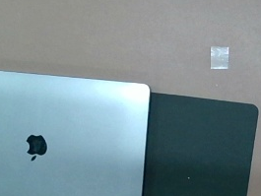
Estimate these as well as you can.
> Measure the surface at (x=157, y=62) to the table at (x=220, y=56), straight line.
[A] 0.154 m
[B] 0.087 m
[B] 0.087 m
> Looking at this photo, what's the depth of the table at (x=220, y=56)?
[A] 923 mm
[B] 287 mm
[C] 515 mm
[C] 515 mm
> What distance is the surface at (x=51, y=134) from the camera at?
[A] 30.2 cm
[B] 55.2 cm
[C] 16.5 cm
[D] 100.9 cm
[B] 55.2 cm
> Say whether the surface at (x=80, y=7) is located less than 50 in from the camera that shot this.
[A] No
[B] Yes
[B] Yes
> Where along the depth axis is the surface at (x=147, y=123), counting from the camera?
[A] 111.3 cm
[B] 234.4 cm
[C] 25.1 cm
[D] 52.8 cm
[D] 52.8 cm
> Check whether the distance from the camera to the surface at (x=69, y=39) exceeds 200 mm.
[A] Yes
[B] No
[A] Yes
